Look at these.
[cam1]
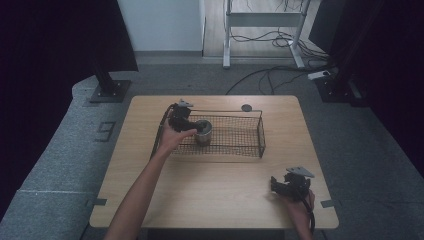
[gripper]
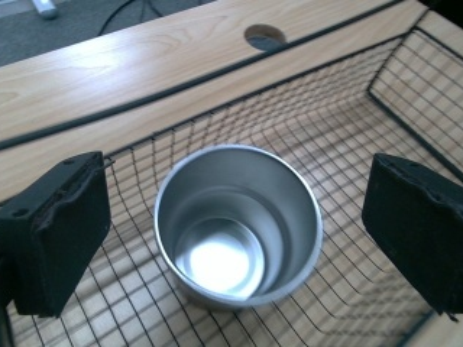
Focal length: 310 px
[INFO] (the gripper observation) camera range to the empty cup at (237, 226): 21.1 centimeters.
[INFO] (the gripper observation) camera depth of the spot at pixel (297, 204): 17.0 centimeters.
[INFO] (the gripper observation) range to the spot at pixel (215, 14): 37.0 centimeters.
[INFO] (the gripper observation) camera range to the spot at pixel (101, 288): 19.7 centimeters.
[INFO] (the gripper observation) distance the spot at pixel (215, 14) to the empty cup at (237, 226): 27.7 centimeters.
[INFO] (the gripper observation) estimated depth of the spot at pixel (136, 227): 22.2 centimeters.
